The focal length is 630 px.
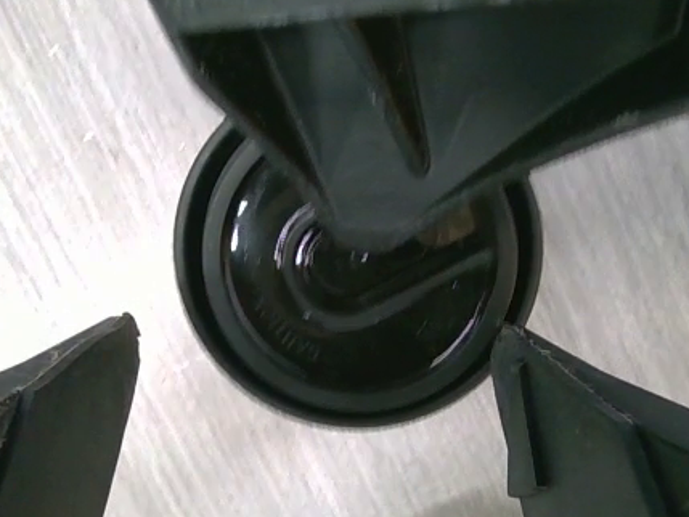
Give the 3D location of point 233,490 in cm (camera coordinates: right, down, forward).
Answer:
(-4.6, 9.6, 25.8)

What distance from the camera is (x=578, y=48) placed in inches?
3.25

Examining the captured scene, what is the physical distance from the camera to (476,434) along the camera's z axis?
0.26m

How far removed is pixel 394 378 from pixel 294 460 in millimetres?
127

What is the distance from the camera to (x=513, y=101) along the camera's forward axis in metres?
0.09

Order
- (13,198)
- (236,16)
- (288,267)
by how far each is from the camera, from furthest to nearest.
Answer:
(13,198)
(288,267)
(236,16)

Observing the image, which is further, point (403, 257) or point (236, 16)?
point (403, 257)

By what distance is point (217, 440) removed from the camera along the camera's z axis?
10.04 inches

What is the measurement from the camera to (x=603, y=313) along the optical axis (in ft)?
0.82

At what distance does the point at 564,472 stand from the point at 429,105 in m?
0.07

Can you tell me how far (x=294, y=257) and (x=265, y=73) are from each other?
5.3cm

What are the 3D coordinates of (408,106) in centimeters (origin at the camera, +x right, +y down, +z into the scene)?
(1.0, -2.3, 9.6)

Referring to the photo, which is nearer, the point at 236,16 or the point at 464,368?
the point at 236,16

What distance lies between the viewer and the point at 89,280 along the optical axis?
0.810 feet

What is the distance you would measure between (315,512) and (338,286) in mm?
153

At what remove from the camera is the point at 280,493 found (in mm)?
258

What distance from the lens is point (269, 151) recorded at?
104mm

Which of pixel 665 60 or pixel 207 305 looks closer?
pixel 665 60

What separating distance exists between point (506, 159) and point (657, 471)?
1.95 inches

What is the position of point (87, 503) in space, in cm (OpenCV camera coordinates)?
(-4.9, 4.6, 11.7)

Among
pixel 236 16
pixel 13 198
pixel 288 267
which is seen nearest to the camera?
pixel 236 16

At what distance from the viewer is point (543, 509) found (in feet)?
0.38

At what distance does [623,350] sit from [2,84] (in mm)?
266
